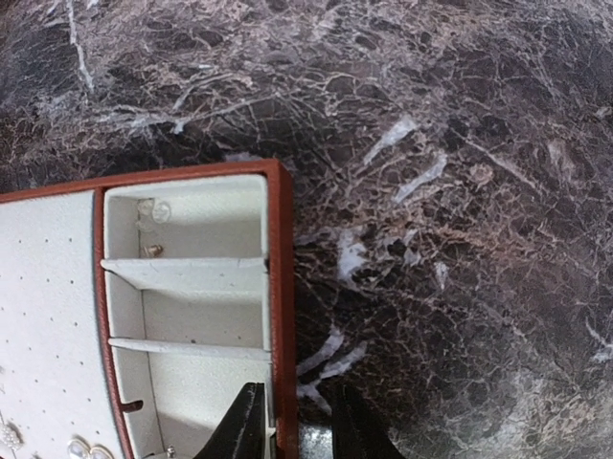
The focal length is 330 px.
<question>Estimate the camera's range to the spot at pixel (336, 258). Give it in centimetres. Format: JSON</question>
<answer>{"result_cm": 10.4}</answer>
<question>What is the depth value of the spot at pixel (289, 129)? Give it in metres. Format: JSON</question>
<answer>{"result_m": 0.107}</answer>
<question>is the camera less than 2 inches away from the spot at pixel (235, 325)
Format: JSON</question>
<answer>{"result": false}</answer>
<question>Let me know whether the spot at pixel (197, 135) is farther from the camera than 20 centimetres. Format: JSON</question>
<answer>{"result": false}</answer>
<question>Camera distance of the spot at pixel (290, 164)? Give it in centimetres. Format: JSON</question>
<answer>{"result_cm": 10.7}</answer>
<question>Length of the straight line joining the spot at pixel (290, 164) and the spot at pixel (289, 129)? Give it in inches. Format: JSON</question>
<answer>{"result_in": 0.5}</answer>
